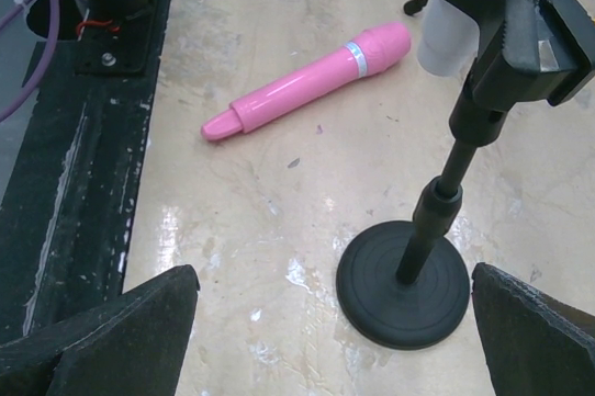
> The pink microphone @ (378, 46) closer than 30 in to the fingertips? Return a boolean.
True
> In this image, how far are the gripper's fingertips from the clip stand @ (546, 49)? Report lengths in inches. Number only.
4
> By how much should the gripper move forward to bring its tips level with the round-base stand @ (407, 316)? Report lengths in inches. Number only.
5
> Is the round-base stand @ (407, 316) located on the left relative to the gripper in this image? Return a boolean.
False
